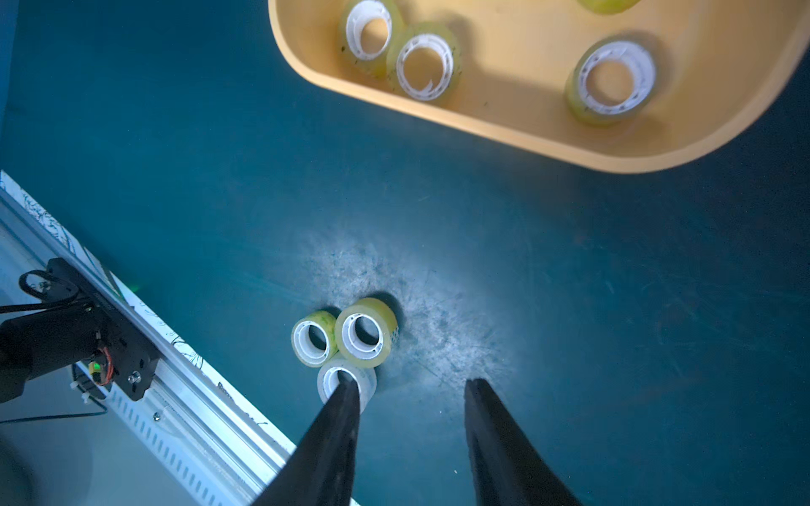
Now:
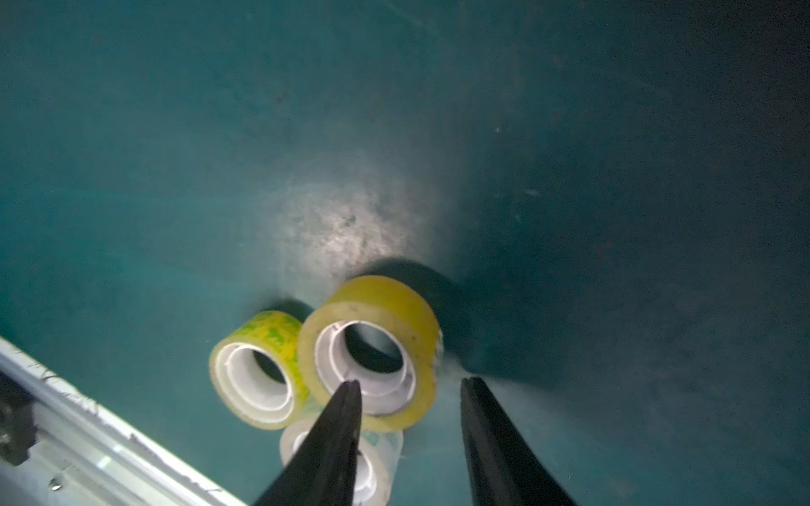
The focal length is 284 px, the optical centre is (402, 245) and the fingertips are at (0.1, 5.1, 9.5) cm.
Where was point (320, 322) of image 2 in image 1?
[347, 314]
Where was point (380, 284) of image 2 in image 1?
[374, 301]
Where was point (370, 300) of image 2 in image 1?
[369, 306]
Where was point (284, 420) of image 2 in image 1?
[322, 362]
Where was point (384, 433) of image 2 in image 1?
[365, 368]
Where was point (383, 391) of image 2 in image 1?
[368, 350]
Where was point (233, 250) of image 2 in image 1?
[309, 279]
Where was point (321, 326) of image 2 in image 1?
[347, 316]
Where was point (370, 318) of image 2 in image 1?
[368, 314]
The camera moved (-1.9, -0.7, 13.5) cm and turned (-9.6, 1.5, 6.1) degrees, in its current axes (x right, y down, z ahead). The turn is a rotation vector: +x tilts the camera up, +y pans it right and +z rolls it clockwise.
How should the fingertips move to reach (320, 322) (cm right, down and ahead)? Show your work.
Match in image 1: (347, 314)
Lens distortion: small, but non-square pixels can throw off triangulation
Depth by eye ≈ 9.3 cm
Right of the camera = (x - centre x) × depth / focal length = (320 - 402) × 9.3 / 284 = -2.7 cm
Down from the camera = (y - centre y) × depth / focal length = (322 - 245) × 9.3 / 284 = 2.5 cm
From the fingertips = (right, down, depth) - fingertips = (-2.7, 2.5, 9.3) - (0.1, 5.1, 9.5) = (-2.8, -2.6, -0.2) cm
Between the fingers? no
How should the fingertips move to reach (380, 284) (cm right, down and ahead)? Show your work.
Match in image 1: (374, 301)
Lens distortion: small, but non-square pixels can throw off triangulation
Depth by eye ≈ 9.6 cm
Right of the camera = (x - centre x) × depth / focal length = (380 - 402) × 9.6 / 284 = -0.7 cm
Down from the camera = (y - centre y) × depth / focal length = (284 - 245) × 9.6 / 284 = 1.3 cm
From the fingertips = (right, down, depth) - fingertips = (-0.7, 1.3, 9.6) - (0.1, 5.1, 9.5) = (-0.8, -3.8, 0.1) cm
Between the fingers? no
